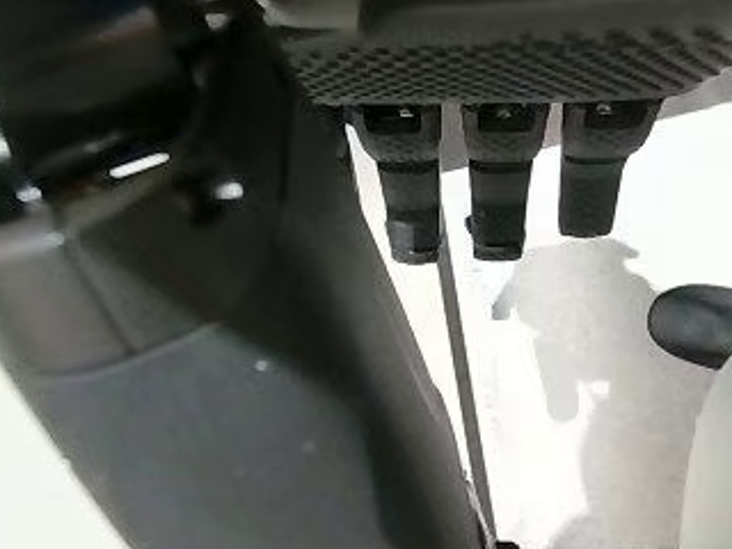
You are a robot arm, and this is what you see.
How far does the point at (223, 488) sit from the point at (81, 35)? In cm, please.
approx. 3.8 cm
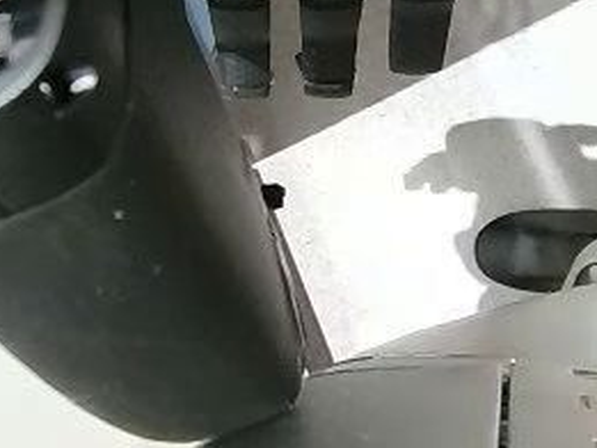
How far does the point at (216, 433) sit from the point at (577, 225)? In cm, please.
approx. 52.3 cm
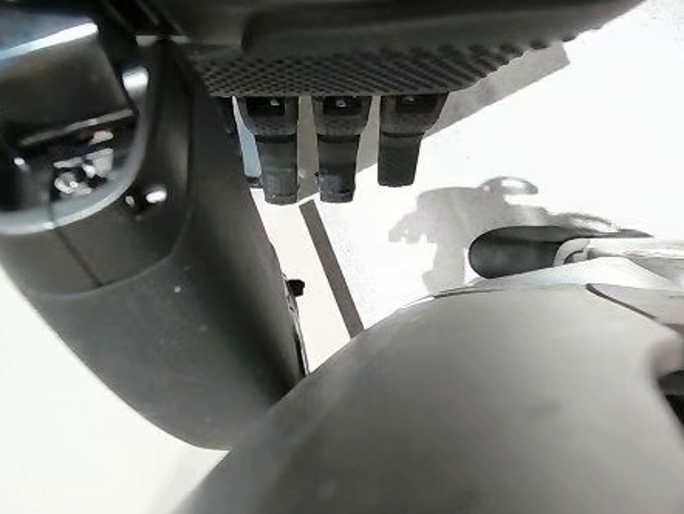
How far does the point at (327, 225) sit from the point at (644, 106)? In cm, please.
approx. 42.8 cm
